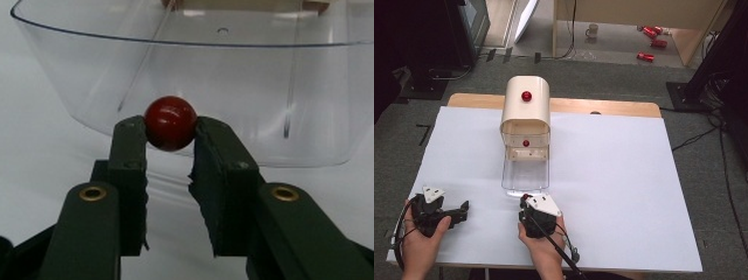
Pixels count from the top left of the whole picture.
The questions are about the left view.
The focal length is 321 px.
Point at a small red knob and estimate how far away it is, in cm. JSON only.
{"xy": [171, 121], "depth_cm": 9.4}
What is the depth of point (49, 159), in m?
0.17
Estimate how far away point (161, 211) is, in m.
0.14
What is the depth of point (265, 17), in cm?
21.1
